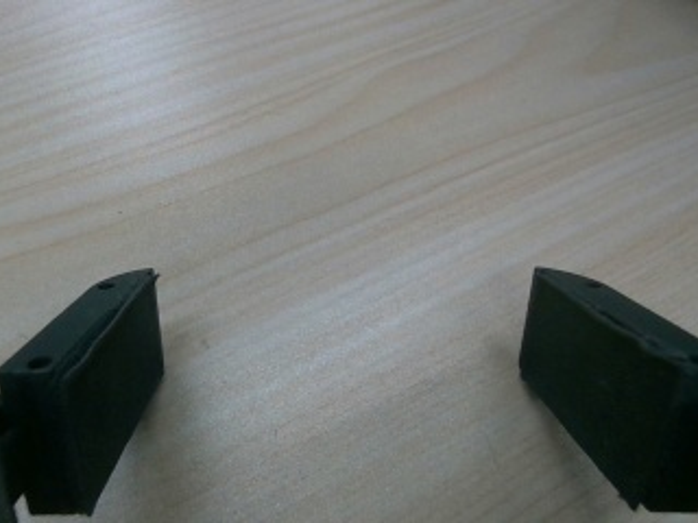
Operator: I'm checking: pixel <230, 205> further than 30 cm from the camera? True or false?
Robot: False
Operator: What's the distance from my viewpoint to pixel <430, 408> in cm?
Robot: 10.1
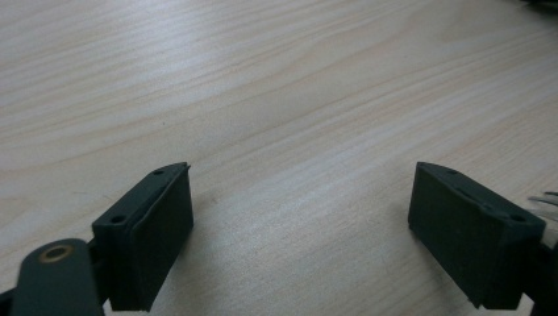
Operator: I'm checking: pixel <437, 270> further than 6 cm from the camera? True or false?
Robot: True
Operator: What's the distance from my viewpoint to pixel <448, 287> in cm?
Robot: 9.3
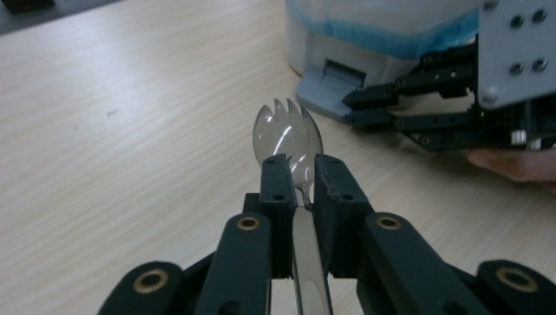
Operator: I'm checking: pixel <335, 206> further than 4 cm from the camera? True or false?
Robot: True
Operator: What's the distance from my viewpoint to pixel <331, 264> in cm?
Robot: 8.2
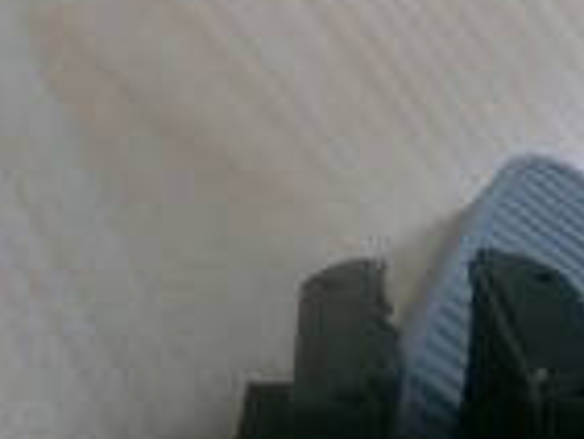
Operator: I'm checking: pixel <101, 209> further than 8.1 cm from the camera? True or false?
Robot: True
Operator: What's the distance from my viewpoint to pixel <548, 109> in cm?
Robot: 18.1
